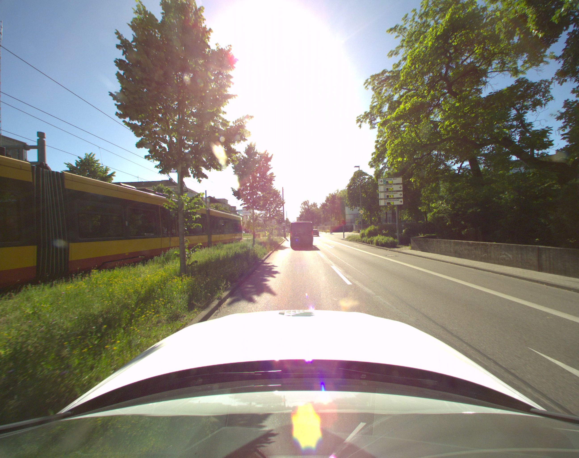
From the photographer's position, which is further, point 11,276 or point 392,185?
point 392,185

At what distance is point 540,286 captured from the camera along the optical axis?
5435 millimetres

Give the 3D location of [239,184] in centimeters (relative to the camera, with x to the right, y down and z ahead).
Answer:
(-386, -303, 1551)

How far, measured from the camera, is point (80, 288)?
4865mm

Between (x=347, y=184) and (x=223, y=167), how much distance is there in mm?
25471

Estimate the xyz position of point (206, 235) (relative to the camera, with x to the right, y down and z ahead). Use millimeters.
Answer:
(-6680, 594, 16626)

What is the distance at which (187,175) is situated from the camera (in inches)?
251

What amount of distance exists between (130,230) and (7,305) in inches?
204

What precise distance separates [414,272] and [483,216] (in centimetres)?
669

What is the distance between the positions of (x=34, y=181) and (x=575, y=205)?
1563 cm

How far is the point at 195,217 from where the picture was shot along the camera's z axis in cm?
640

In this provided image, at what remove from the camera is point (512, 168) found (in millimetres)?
12065

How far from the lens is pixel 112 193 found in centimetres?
806

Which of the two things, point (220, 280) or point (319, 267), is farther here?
point (319, 267)

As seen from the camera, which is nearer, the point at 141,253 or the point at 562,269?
the point at 562,269

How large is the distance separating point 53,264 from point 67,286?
0.80 meters

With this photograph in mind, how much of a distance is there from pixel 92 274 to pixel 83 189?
2.68m

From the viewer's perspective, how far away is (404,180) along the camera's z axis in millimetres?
19535

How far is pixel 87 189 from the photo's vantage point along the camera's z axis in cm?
707

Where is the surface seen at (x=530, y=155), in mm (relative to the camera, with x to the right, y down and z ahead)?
(12517, -3780, 11456)

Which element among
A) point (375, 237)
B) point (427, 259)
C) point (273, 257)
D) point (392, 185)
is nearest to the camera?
point (427, 259)

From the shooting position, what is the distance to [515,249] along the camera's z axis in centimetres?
733

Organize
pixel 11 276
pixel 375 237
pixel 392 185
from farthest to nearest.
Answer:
pixel 375 237 > pixel 392 185 > pixel 11 276
